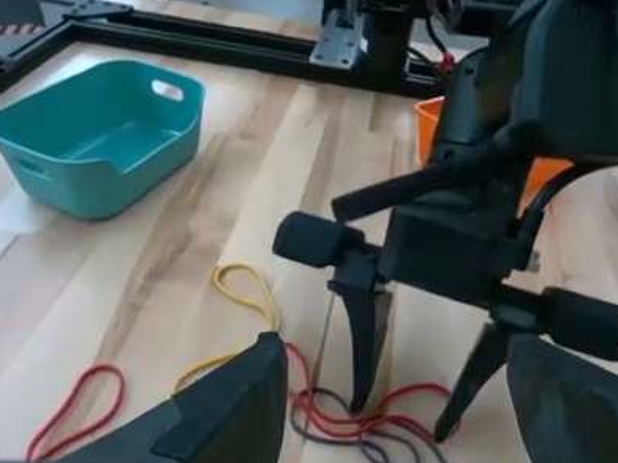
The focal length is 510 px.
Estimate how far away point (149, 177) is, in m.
0.401
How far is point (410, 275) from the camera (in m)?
0.228
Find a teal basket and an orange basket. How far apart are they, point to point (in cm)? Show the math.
Teal basket: at (98, 135), depth ≈ 45.7 cm
Orange basket: at (424, 112), depth ≈ 46.2 cm
Difference across the image ≈ 29.3 cm
Depth difference = 46.2 − 45.7 = 0.5 cm
Straight-line distance = √(difference across the image² + depth difference²) = √(29.3² + 0.5²) = 29.3 cm
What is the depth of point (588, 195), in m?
0.503
